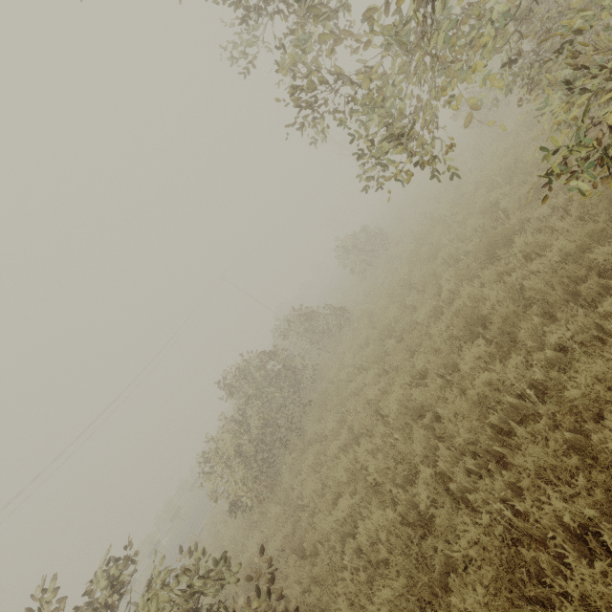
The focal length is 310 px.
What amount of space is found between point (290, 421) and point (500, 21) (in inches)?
409

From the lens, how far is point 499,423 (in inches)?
162

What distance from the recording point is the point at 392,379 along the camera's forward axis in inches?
296

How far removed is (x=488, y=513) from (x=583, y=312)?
2953 millimetres

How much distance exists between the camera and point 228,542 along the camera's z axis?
9664 mm

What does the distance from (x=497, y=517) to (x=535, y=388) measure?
178 cm

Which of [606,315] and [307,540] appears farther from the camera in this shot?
[307,540]

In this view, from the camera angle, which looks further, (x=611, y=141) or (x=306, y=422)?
(x=306, y=422)

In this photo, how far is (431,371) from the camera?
19.9 feet

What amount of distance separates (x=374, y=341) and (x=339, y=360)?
2.94 metres

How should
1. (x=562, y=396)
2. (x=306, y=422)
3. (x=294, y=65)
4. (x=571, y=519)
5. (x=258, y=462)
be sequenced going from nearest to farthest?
(x=571, y=519) < (x=562, y=396) < (x=294, y=65) < (x=258, y=462) < (x=306, y=422)

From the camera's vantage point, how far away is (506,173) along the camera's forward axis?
8773mm

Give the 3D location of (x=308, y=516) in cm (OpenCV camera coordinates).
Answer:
(5, 474, 688)

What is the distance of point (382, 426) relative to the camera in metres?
6.45

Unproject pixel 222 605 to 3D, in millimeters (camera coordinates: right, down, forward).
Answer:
(-1159, 4152, 4238)

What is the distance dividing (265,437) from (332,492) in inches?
178

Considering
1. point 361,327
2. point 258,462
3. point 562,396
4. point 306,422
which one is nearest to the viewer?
point 562,396

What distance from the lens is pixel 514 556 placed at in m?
2.94

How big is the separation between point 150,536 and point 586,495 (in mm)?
28904

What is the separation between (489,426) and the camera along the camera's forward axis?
13.9 ft

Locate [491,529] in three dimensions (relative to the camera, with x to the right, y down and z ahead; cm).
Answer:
(204, 245, 335)

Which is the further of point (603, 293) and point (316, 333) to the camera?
point (316, 333)
